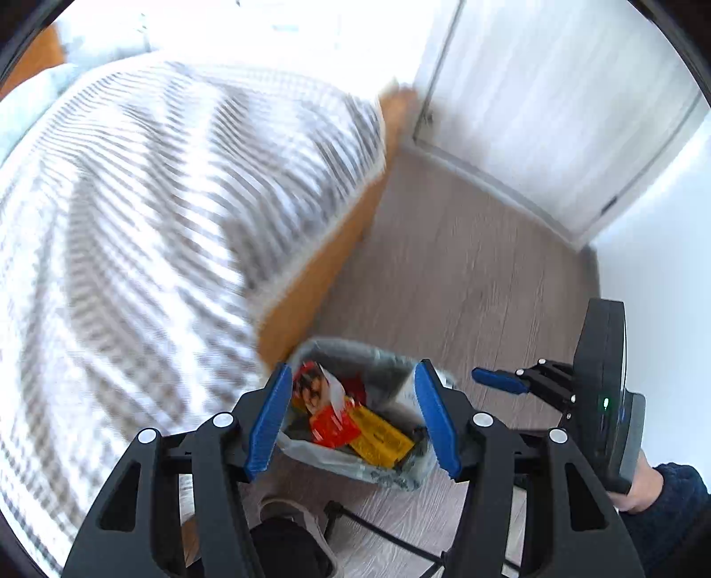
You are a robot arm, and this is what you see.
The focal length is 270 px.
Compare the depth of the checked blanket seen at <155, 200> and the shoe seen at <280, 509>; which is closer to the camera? checked blanket
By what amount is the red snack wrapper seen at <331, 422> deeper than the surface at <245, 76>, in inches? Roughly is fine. 6
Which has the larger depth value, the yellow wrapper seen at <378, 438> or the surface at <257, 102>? yellow wrapper seen at <378, 438>
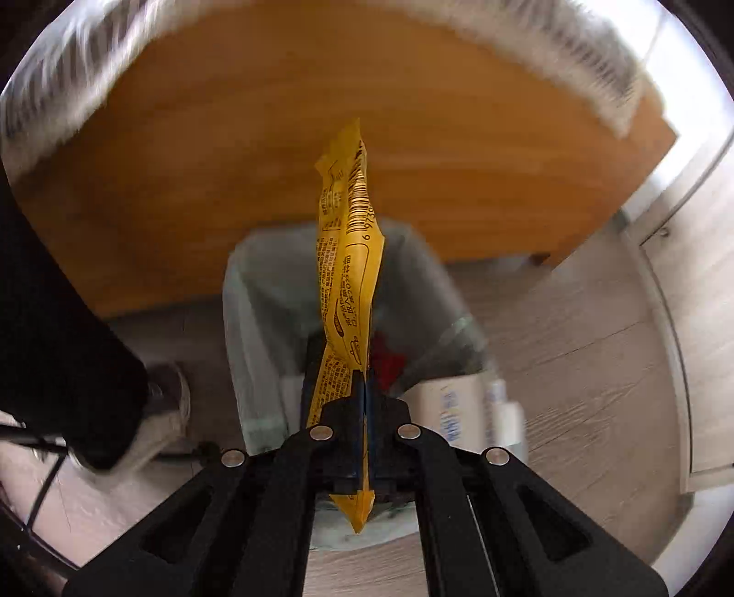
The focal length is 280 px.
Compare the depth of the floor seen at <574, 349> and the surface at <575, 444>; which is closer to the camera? surface at <575, 444>
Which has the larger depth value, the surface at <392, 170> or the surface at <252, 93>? surface at <392, 170>
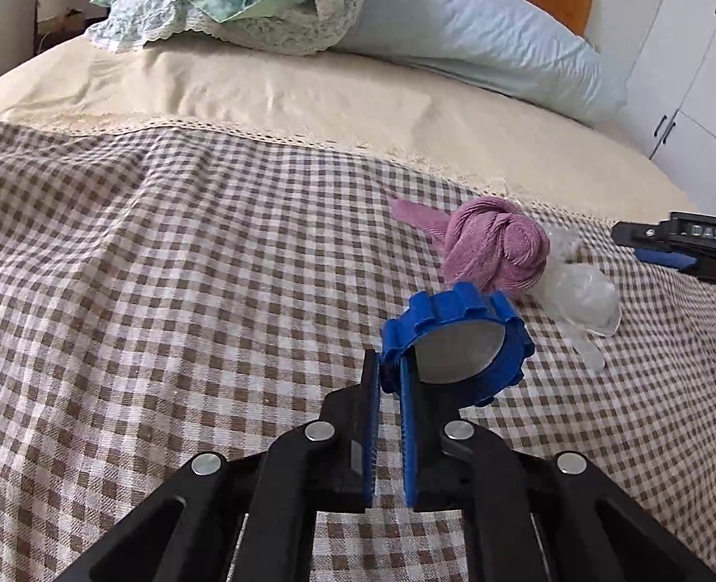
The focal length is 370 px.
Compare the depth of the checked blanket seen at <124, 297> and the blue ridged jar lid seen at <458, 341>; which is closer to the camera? blue ridged jar lid
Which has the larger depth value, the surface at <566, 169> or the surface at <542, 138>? surface at <542, 138>
